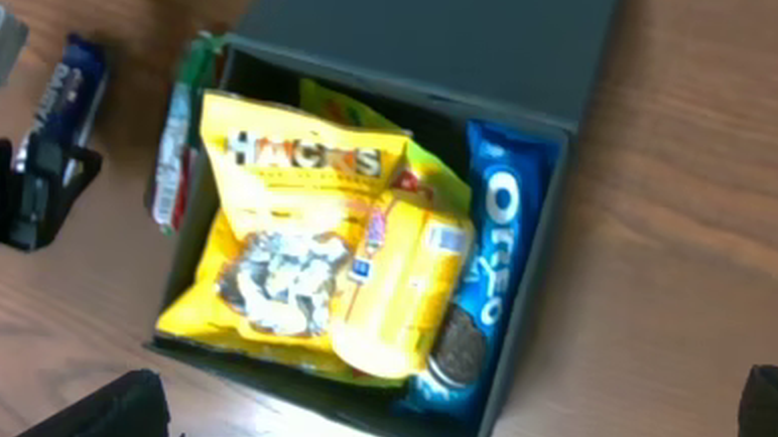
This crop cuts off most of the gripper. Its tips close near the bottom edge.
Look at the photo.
range to the green packet @ 430,176 from gripper tips ... 0.289 m
remaining gripper advance to the blue Oreo packet @ 514,160 ... 0.273 m
the blue Oreo packet @ 514,160 left/right from fingers ... 0.039 m right
